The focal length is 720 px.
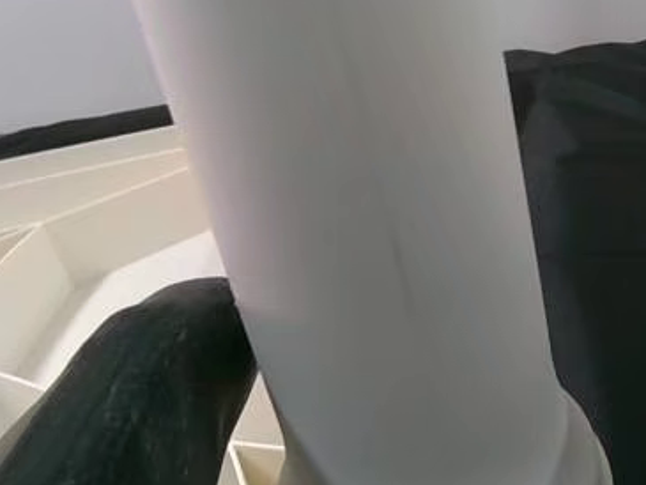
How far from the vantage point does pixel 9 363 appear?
0.310 m

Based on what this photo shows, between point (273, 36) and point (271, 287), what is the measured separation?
0.026 meters

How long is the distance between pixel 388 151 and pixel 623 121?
35.1 centimetres

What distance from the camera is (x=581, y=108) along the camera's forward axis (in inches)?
15.90

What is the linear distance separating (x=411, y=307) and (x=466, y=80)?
23 millimetres

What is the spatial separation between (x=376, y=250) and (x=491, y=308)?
0.015 meters

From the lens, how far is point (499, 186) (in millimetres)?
71

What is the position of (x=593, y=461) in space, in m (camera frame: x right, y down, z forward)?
(0.035, 0.028, 0.089)

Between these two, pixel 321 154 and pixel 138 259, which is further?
pixel 138 259

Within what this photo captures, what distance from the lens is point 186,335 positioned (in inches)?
3.19

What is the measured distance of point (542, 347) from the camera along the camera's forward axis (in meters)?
0.082

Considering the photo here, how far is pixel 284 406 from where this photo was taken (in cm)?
8.4

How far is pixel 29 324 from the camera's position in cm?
32.8

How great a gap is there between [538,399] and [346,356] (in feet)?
0.080

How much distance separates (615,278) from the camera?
9.38 inches

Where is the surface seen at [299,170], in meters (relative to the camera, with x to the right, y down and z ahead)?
(-0.002, -0.007, 0.067)

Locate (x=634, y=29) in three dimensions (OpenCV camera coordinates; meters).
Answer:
(0.245, -0.169, 0.530)

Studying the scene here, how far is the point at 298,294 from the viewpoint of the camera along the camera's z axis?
0.240 feet
